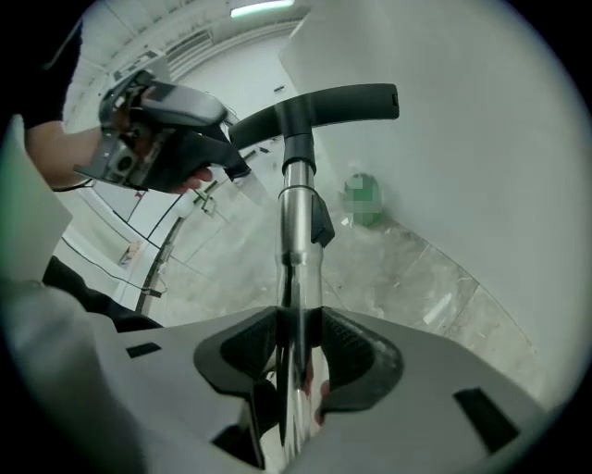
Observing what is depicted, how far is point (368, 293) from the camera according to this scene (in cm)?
33.3

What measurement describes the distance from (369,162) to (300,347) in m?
0.426

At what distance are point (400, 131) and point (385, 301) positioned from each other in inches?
14.86

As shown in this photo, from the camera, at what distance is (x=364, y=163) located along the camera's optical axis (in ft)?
1.148

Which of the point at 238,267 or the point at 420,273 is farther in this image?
the point at 238,267

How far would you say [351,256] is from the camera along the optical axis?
0.414 meters

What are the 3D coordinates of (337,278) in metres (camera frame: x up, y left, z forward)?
(-0.114, -0.112, 0.398)

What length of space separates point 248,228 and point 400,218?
0.808 meters

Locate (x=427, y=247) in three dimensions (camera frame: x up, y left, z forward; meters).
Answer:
(-0.023, -0.361, 0.313)

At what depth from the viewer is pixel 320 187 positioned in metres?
0.732

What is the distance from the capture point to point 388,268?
0.344 m

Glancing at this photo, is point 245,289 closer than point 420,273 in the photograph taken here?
No

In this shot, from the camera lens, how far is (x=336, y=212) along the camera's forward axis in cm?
55.8

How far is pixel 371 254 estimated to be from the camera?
0.389 meters

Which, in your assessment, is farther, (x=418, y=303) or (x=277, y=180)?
(x=277, y=180)

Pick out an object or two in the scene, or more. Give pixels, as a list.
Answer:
- chrome wand [299,222]
- nozzle [324,104]

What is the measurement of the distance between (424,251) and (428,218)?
103 millimetres

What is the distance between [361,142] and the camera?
30.4 cm
